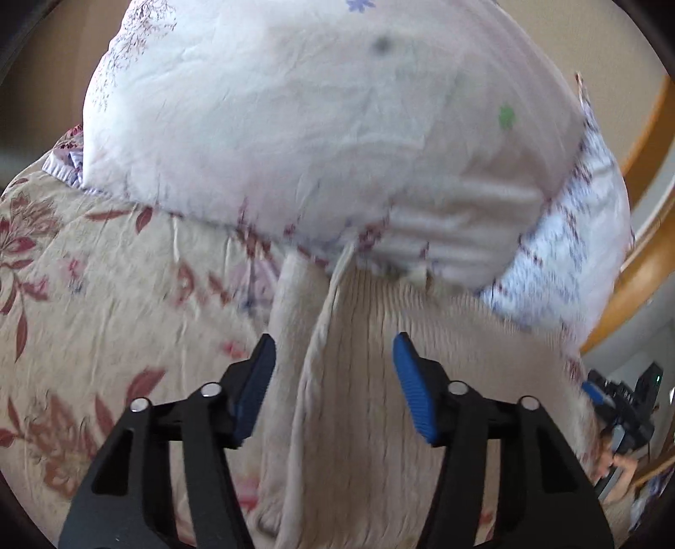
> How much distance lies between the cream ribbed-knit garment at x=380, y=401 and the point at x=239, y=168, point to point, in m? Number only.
0.188
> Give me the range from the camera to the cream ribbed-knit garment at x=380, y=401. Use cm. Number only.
17.1
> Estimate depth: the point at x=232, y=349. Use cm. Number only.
15.5
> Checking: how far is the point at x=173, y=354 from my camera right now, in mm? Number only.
134
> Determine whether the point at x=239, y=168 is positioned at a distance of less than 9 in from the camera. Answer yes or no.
yes
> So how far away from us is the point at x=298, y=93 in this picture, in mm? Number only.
123
